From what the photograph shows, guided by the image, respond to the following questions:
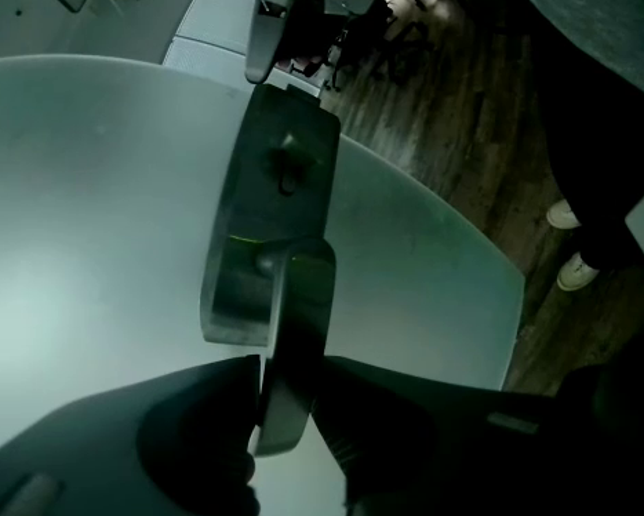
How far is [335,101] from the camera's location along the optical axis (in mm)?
2271

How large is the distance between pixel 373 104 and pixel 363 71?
2.101 feet

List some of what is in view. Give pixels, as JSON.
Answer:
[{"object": "lever", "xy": [293, 323]}]

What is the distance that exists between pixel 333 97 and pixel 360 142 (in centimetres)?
118.7

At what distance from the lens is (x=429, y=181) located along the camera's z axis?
3.859 ft

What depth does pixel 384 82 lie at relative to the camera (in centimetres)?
157.1

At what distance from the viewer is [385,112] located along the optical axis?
153.9 cm

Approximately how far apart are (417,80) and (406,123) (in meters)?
0.381

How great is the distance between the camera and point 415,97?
1.279 m

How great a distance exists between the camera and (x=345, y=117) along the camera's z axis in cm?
204.9

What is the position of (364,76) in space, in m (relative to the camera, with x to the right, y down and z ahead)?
(0.528, -1.912, 1.817)

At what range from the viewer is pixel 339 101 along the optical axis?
2182 millimetres

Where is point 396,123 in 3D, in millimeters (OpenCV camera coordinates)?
(602, -1021, 1434)

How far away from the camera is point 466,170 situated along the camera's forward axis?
3.214 ft
